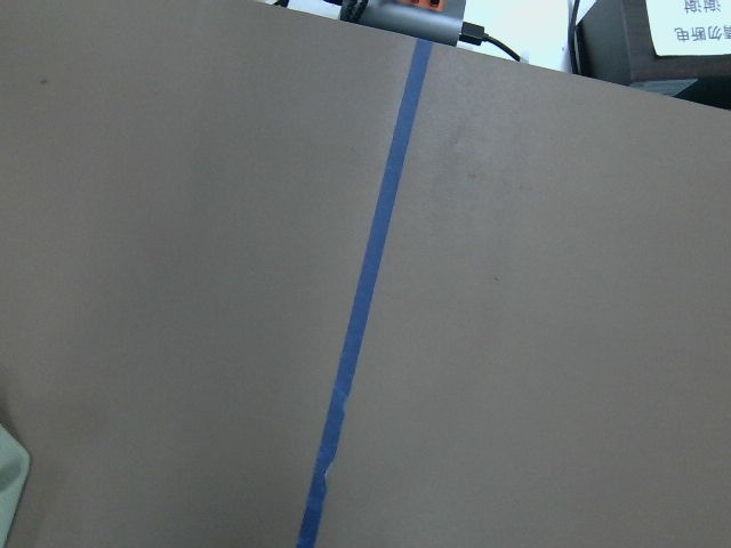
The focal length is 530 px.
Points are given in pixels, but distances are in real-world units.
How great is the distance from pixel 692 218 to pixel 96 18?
38.8cm

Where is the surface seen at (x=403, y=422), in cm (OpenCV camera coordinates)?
(2.2, 8.8, 30.9)

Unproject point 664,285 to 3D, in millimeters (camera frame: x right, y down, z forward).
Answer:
(184, 8, 326)

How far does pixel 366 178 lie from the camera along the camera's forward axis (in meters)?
0.321

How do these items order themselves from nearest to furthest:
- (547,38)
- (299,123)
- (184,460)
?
1. (184,460)
2. (299,123)
3. (547,38)

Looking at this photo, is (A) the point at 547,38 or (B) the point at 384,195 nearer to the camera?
(B) the point at 384,195

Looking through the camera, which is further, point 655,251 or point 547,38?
point 547,38

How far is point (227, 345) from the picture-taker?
0.307 metres

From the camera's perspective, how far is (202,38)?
0.323 metres

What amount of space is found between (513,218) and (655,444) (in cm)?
16.0

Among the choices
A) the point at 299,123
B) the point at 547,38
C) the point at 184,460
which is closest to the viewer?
the point at 184,460

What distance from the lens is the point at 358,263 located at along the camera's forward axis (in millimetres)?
316

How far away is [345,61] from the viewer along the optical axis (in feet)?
1.073

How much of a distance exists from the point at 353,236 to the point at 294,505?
0.520 feet

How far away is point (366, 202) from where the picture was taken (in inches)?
12.58

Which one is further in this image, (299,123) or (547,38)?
(547,38)

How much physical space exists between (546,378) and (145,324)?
0.238 meters

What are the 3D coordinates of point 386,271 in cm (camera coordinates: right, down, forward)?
(1.2, -0.1, 31.6)

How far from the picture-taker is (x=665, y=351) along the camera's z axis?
1.057 feet

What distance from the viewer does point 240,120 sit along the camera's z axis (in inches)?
12.59

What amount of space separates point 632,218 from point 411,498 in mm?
216

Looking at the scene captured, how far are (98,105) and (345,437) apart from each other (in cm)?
24.6

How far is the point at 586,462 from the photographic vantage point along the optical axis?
313 millimetres
